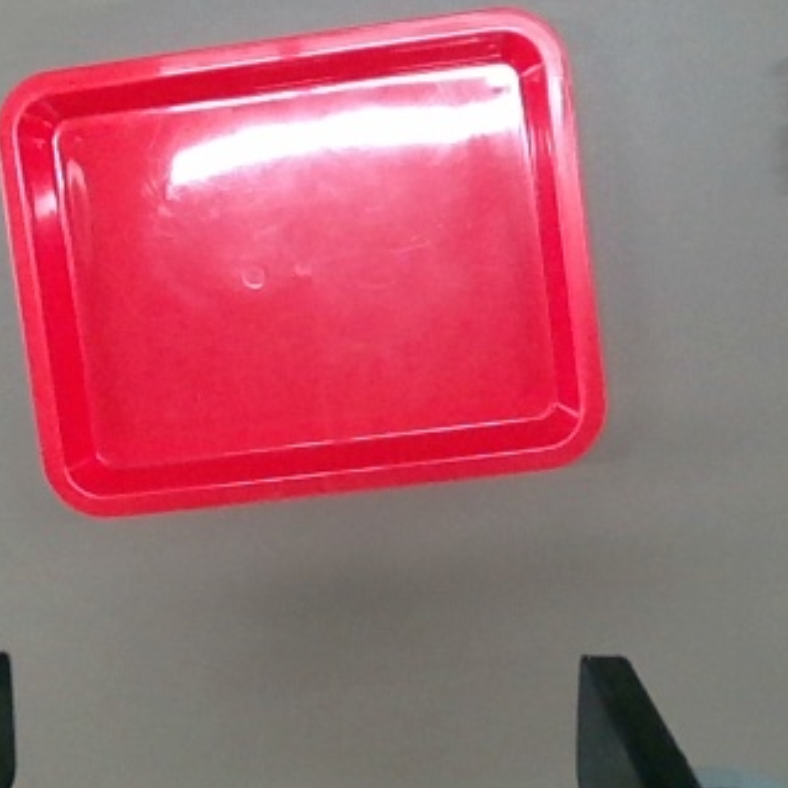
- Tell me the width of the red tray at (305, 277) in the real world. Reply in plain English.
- Measured across, the red tray at (305, 277) comes to 327 millimetres.
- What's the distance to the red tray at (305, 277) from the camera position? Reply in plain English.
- The camera is separated from the red tray at (305, 277) by 575 millimetres.
